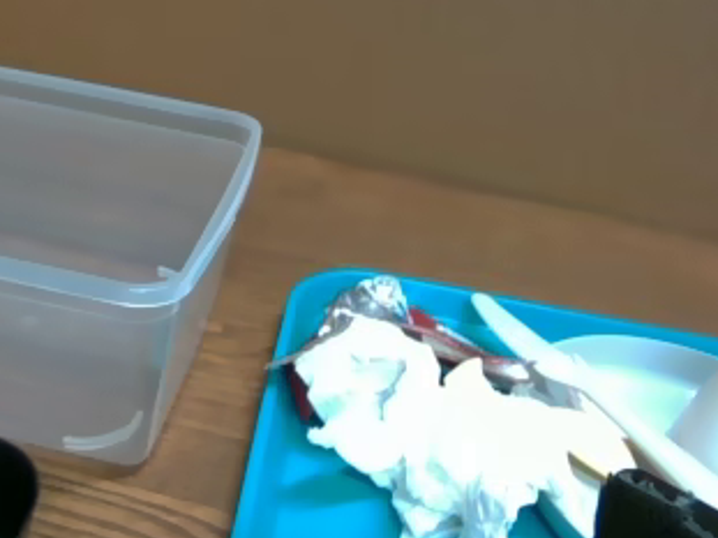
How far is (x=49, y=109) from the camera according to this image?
1.303 feet

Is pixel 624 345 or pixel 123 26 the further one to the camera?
pixel 123 26

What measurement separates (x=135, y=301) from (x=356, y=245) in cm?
27.4

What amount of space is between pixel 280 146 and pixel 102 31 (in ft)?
0.584

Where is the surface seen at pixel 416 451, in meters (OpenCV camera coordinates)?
(0.021, 0.072, 0.307)

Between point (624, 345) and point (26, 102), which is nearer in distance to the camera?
point (26, 102)

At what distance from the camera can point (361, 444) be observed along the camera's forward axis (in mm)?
310

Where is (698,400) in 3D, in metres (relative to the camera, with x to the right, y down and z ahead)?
(0.152, 0.059, 0.372)

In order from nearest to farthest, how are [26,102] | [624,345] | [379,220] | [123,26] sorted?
[26,102], [624,345], [379,220], [123,26]

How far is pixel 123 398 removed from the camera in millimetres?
285

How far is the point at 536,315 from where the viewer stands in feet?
1.483

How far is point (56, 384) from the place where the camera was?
0.283m

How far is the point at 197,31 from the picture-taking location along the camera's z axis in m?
0.589

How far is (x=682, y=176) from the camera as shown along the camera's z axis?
615 mm

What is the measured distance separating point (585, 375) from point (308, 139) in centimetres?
32.3

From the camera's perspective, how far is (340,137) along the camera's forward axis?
62.3 centimetres

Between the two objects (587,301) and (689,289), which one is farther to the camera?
(689,289)

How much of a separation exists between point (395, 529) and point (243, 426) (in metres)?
0.082

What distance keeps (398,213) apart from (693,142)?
230 mm

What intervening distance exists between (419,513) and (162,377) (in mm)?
112

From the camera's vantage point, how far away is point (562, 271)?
1.759ft

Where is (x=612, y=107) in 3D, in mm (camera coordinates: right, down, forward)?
(187, -122, 592)

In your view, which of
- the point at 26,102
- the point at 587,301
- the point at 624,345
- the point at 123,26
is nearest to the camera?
the point at 26,102
